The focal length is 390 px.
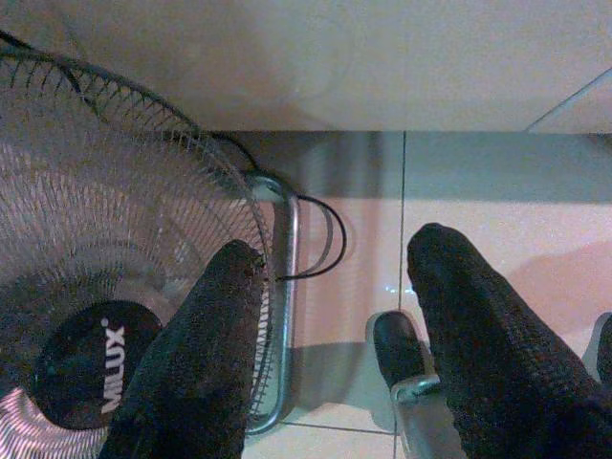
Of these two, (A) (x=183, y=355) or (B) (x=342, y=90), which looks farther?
(B) (x=342, y=90)

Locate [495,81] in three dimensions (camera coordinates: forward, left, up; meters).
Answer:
(0.356, -0.174, 0.134)

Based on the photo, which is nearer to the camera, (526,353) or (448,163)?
(526,353)

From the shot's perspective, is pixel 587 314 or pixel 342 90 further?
pixel 587 314

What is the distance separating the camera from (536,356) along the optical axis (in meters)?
0.06

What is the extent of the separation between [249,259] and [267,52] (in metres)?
0.27

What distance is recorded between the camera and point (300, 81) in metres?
0.37

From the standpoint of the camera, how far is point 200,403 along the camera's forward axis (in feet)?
0.20

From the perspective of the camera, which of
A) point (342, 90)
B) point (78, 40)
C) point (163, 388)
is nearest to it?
point (163, 388)

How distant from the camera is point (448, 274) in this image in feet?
0.27

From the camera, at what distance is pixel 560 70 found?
1.075 ft

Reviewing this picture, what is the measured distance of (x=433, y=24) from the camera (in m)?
0.27

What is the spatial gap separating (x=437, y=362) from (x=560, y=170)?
635 mm

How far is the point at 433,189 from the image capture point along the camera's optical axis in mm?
615

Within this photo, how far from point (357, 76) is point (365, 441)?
53.7cm

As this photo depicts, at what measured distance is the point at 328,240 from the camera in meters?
0.63

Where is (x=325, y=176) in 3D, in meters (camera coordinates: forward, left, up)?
(0.636, -0.030, 0.083)

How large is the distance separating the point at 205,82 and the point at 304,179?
294mm

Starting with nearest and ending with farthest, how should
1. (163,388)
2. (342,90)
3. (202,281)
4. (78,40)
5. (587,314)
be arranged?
(163,388)
(202,281)
(78,40)
(342,90)
(587,314)

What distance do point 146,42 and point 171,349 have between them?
30.2cm

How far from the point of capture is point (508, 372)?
62mm

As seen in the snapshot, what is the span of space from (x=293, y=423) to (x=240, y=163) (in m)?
0.43

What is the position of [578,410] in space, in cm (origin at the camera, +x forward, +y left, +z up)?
(5.4, -3.8, -2.6)
